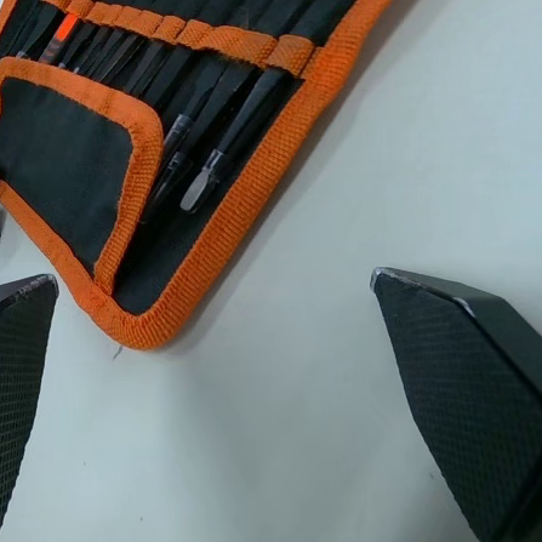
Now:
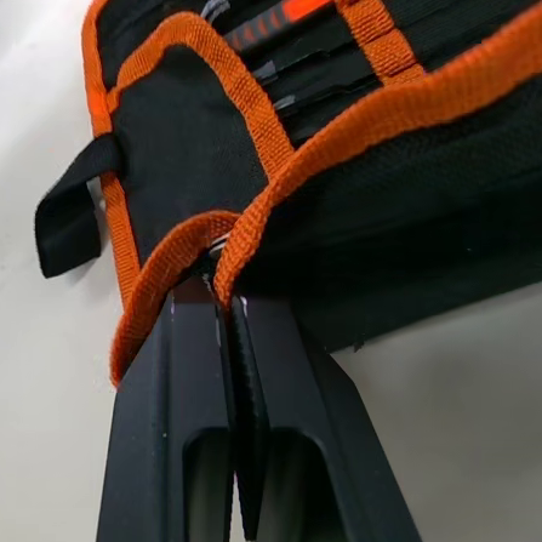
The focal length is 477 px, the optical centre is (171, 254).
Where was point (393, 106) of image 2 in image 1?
moved
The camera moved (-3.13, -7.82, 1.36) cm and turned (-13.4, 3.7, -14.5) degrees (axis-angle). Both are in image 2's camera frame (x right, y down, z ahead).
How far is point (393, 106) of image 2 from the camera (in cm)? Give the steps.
Same point in image 1: it moved, so can't triangulate
Estimated depth ≈ 7.6 cm
